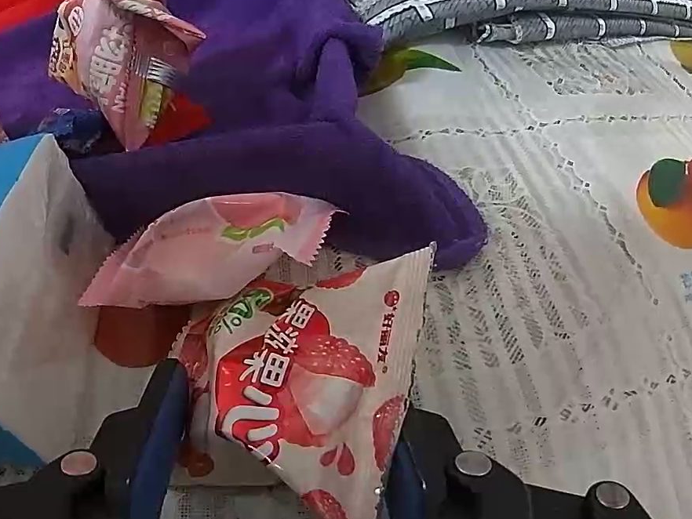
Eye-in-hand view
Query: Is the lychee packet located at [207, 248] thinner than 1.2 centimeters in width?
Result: No
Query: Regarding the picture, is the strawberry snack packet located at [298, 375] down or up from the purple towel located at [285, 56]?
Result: Down
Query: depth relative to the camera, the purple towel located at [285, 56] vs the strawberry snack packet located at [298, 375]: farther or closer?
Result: Farther
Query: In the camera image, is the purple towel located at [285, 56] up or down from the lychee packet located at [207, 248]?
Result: Up
